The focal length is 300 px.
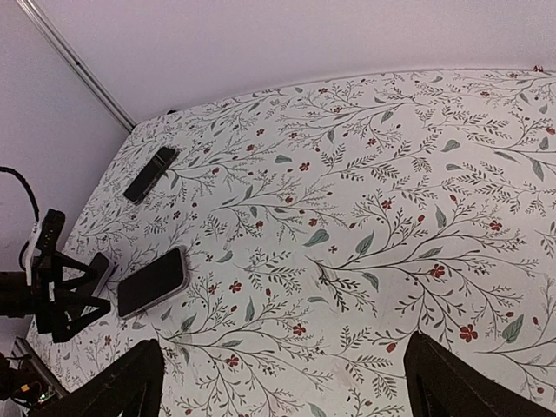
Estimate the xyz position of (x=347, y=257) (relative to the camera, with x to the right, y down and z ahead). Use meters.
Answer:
(0.079, 0.058, 0.332)

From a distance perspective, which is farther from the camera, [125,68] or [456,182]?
[125,68]

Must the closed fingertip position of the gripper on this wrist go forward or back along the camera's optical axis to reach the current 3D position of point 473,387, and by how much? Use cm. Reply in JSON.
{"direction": "back", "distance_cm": 3.8}

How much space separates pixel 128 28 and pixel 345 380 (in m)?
0.799

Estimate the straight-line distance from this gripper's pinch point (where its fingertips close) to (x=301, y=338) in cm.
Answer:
22.5

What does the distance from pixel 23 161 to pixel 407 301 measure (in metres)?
0.876

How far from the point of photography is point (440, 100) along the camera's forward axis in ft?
1.342

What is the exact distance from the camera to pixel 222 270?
1.282 ft

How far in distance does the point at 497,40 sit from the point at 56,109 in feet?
3.465

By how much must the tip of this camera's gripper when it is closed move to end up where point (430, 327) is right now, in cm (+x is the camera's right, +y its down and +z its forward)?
(14.9, 6.6, 15.8)

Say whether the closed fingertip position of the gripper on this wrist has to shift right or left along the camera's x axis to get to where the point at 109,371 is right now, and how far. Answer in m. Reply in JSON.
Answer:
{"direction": "left", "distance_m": 0.052}

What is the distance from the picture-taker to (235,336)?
0.328 m

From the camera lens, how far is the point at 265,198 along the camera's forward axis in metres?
0.435

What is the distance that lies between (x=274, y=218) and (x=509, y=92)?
438 mm

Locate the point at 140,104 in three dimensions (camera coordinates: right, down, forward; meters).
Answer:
(-0.416, -0.307, 0.784)

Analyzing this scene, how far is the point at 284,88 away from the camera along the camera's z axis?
0.592m

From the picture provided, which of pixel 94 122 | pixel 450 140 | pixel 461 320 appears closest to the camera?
pixel 461 320

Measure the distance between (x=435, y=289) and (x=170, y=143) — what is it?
612 mm

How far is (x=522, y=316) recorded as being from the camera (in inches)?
8.33

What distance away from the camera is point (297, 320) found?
12.30 inches

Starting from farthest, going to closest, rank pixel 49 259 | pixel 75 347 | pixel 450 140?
pixel 75 347, pixel 450 140, pixel 49 259

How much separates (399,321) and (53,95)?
3.087 feet

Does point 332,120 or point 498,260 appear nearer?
point 498,260

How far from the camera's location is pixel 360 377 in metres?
0.251

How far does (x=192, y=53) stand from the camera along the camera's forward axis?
1.964 feet

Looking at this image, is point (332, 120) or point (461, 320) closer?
point (461, 320)

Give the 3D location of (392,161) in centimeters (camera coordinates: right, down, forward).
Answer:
(15.4, -6.3, 38.2)
